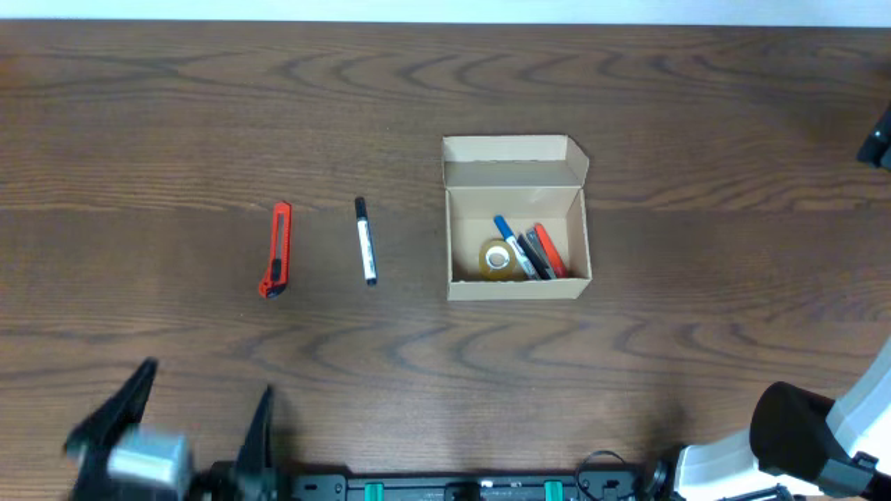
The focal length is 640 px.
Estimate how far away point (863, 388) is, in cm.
42.1
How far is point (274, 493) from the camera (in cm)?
69.1
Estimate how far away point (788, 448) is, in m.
0.45
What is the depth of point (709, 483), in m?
0.62
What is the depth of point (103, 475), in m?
0.42
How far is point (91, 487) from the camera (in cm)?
42.0
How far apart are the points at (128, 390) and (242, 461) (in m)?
0.10
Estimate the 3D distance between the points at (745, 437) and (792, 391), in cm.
11.4
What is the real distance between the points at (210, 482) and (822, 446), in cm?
42.6
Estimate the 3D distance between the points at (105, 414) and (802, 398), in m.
0.50
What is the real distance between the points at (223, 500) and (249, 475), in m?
0.05
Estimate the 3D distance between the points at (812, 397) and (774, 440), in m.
0.04
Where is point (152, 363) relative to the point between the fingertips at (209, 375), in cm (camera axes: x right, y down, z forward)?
-4.4, -0.9, 0.0
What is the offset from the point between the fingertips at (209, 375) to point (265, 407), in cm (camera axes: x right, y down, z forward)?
4.7, 2.1, -1.4
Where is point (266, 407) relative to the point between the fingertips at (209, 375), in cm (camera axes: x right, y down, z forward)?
4.7, 2.1, -1.3
